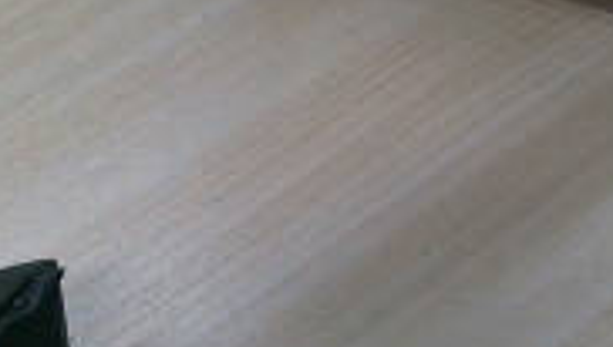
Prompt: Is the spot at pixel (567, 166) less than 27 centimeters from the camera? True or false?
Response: True

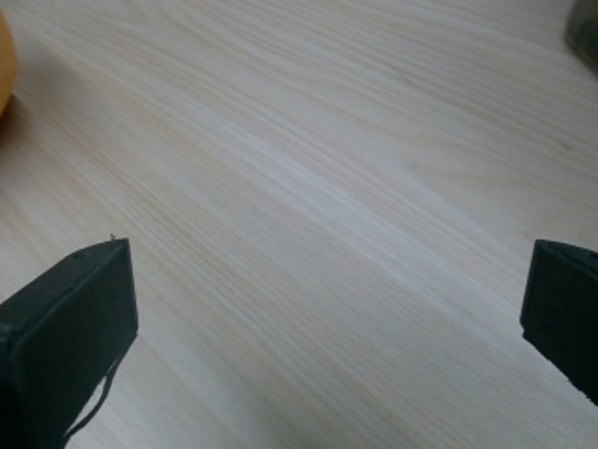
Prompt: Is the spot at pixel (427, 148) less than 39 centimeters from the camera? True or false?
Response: True

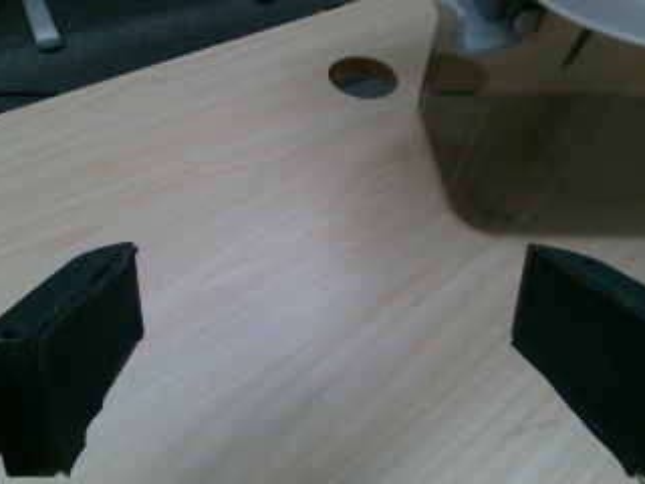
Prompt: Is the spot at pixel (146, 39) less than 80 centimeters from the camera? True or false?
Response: False

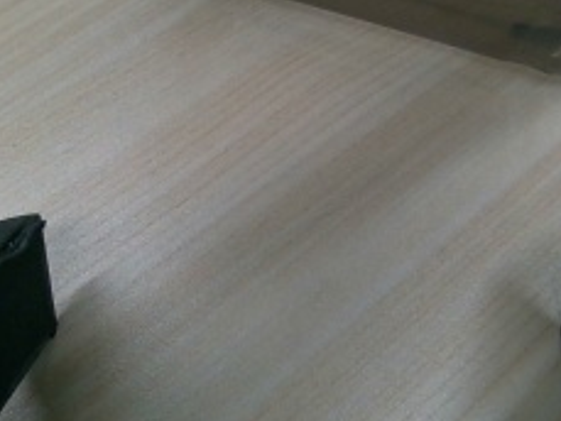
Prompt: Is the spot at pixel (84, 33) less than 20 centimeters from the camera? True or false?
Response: True

